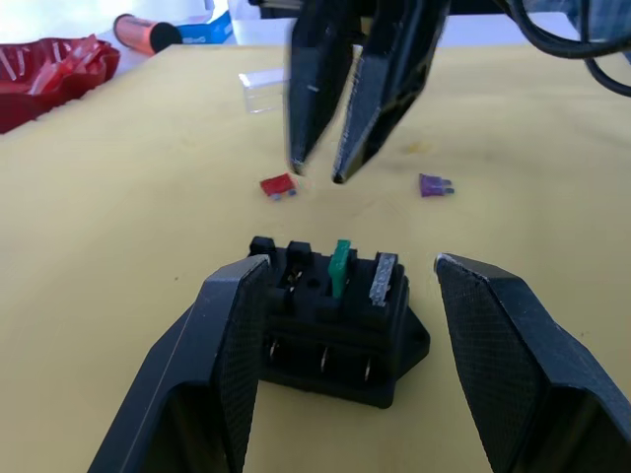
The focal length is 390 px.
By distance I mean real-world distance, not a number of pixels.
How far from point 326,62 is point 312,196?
12.2cm

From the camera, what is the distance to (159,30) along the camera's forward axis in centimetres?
54.0

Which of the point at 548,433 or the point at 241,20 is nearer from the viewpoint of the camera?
the point at 548,433

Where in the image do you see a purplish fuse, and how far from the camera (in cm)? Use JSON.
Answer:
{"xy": [433, 184], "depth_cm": 22.8}

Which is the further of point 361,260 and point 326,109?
point 361,260

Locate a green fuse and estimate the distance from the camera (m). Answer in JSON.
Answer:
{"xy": [340, 269], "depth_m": 0.129}

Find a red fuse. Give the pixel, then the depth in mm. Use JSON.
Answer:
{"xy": [278, 184], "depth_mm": 238}

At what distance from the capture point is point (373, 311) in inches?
4.86

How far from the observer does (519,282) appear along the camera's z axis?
73 millimetres

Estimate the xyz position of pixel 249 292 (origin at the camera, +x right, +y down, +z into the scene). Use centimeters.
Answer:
(-1.3, 1.1, 7.8)

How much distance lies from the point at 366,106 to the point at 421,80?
0.93 inches

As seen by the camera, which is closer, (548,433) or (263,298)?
(548,433)

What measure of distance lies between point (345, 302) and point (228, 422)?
0.07 metres

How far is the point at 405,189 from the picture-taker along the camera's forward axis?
230mm

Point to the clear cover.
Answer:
(261, 92)

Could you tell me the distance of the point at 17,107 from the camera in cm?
36.4

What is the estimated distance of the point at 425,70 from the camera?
11.2 cm

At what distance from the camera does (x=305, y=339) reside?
0.435 ft

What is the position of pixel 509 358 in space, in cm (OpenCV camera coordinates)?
(3.2, 2.0, 6.4)

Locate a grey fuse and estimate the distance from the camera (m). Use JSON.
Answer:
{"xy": [384, 280], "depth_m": 0.129}

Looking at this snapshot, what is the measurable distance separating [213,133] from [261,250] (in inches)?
7.60

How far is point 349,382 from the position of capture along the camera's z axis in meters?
0.13
